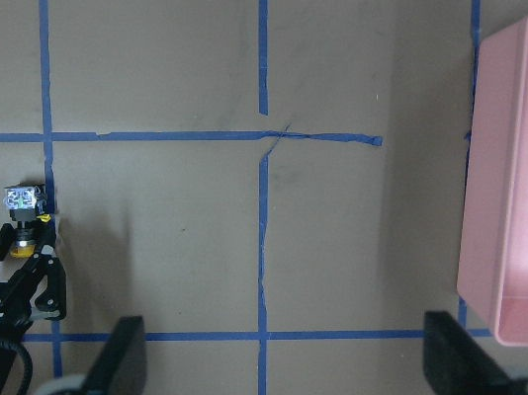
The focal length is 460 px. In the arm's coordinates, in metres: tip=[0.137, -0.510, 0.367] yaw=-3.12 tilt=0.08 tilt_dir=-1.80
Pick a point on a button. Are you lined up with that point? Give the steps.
Button: at (22, 217)
Where the gripper would land: (255, 200)
Offset right in the image ≈ -0.253 m
Offset up in the image ≈ -0.010 m
Image right, in the arm's axes = (cos(yaw), sin(yaw)) = (cos(-3.12), sin(-3.12)) = (-1.000, -0.022)
Image up, in the arm's axes = (-sin(yaw), cos(yaw)) = (0.022, -1.000)
Move = offset right × image right + offset up × image up = -0.253 × (-1.000, -0.022) + (-0.010) × (0.022, -1.000) = (0.253, 0.016) m
Target = tip + move = (0.137, -0.510) + (0.253, 0.016) = (0.390, -0.494) m
Length of the move = √(0.253² + 0.016²) = 0.254 m
Lined up (within 0.02 m)? 0.254 ≥ 0.02, so no
